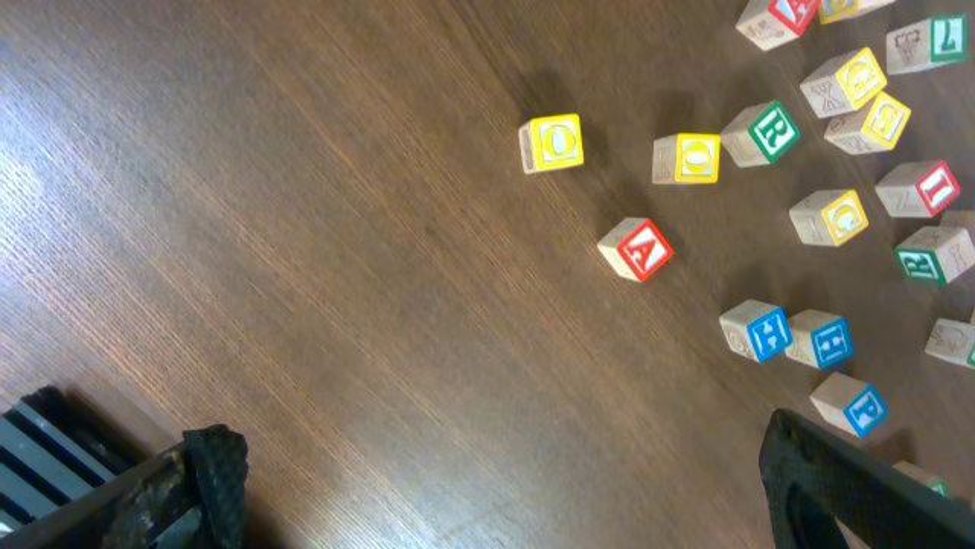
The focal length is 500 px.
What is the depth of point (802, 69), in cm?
35.3
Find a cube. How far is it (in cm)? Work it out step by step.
Location: (847, 81)
Opposite edges: (830, 60), (858, 107)
Span in the image = √((858 - 830)² + (107 - 60)²) = 55 px
Physical span ≈ 3.8 cm
Depth = focal length · physical span / span in the image = 500 · 3.8 / 55 = 34.5 cm
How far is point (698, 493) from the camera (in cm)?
38.1
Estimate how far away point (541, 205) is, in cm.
33.0
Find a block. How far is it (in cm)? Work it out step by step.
Location: (634, 246)
Opposite edges: (616, 228), (655, 270)
Span in the image = √((655 - 616)² + (270 - 228)²) = 57 px
Physical span ≈ 3.7 cm
Depth = focal length · physical span / span in the image = 500 · 3.7 / 57 = 32.5 cm
